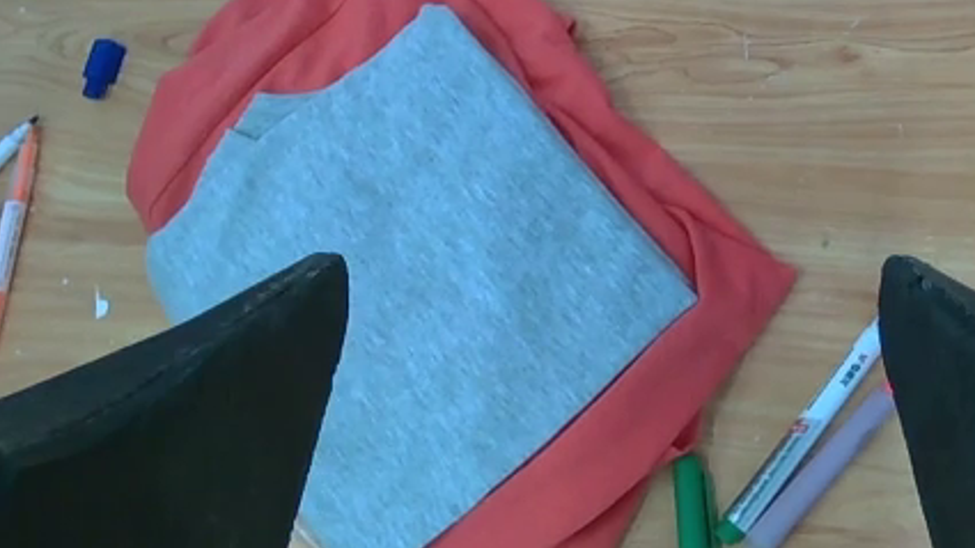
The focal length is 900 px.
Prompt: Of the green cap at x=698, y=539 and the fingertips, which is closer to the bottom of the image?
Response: the green cap at x=698, y=539

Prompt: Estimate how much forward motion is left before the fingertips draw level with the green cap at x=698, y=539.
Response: 2.6 centimeters

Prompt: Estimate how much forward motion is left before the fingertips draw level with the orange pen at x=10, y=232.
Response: 18.7 centimeters

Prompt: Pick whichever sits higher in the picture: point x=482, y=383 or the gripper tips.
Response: the gripper tips

